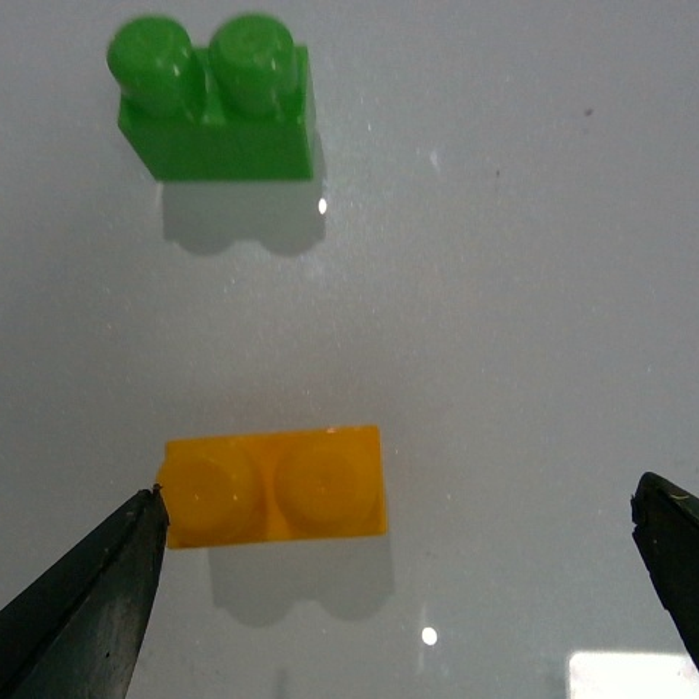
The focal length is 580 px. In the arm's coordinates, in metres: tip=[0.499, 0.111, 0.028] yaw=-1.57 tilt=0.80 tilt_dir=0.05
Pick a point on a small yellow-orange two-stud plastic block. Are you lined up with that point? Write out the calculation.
Small yellow-orange two-stud plastic block: at (275, 488)
Where the gripper would land if it went straight down: (370, 494)
Offset right in the picture ~ -0.025 m
Offset up in the picture ~ 0.001 m
Picture right, in the arm's axes = (cos(yaw), sin(yaw)) = (cos(-1.57), sin(-1.57)) = (0.001, -1.000)
Picture up, in the arm's axes = (-sin(yaw), cos(yaw)) = (1.000, 0.001)
Move = offset right * picture right + offset up * picture up = -0.025 * (0.001, -1.000) + 0.001 * (1.000, 0.001) = (0.001, 0.025) m
Target = tip + move = (0.499, 0.111) + (0.001, 0.025) = (0.500, 0.136) m
Length of the move = sqrt(0.001**2 + 0.025**2) = 0.025 m
Lined up (within 0.02 m)? 0.025 >= 0.02, so no
